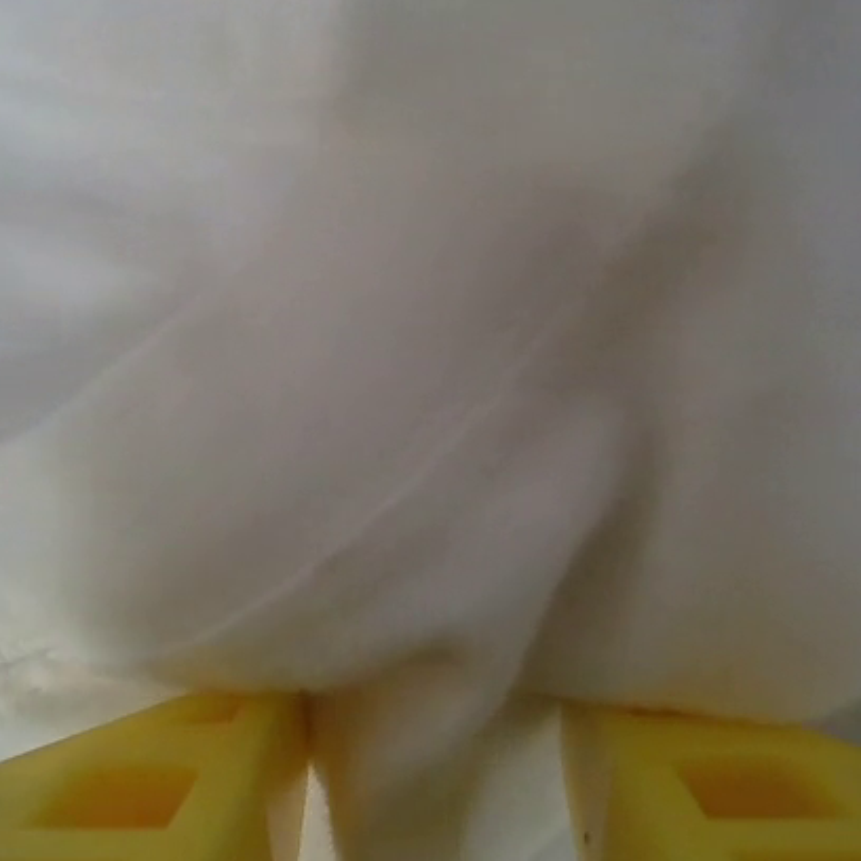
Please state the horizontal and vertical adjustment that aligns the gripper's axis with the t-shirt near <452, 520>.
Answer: 0.1 inches right, then 0.9 inches up.
